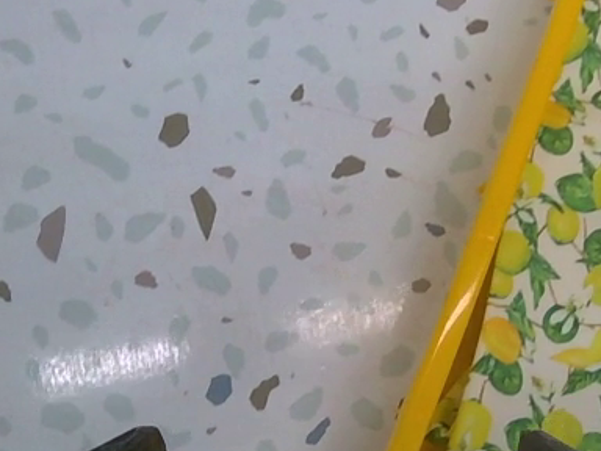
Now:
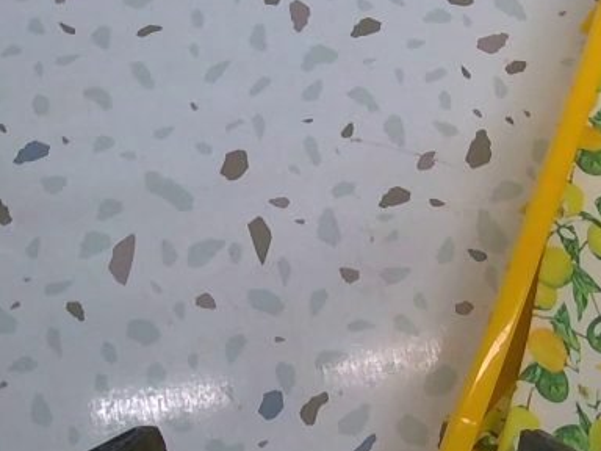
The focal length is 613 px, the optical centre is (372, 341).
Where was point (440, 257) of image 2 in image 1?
[396, 236]
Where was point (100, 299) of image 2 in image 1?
[29, 278]
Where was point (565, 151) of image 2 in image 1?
[527, 126]
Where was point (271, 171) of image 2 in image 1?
[215, 137]
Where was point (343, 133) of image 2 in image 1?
[293, 96]
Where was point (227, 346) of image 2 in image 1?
[170, 330]
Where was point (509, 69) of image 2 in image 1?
[470, 29]
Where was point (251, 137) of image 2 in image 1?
[191, 98]
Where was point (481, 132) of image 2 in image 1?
[440, 97]
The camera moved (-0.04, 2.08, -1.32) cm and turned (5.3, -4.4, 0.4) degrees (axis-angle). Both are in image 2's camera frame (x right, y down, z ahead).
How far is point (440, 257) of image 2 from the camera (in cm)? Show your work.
In image 1: (396, 236)
Lens distortion: small
Without the rotation = (396, 236) rotated by (-5.3, 4.4, -0.4) degrees = (442, 293)
Shift in y = 293 - 257 = 36 px
Pixels from centre = 293 - 341 = -48 px
Depth = (focal length × move down - pixels from centre × move ahead) / shift = (613 × 2.08 - (-48) × (-1.32)) / 36 = (1275.04 - 63.36) / 36 = 1211.68 / 36 = 33.7 cm
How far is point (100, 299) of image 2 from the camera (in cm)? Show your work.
In image 1: (29, 278)
Lens distortion: small
Without the rotation = (29, 278) rotated by (-5.3, 4.4, -0.4) degrees = (90, 338)
Shift in y = 338 - 299 = 39 px
Pixels from centre = 338 - 341 = -3 px
Depth = (focal length × move down - pixels from centre × move ahead) / shift = (613 × 2.08 - (-3) × (-1.32)) / 39 = (1275.04 - 3.96) / 39 = 1271.08 / 39 = 32.6 cm
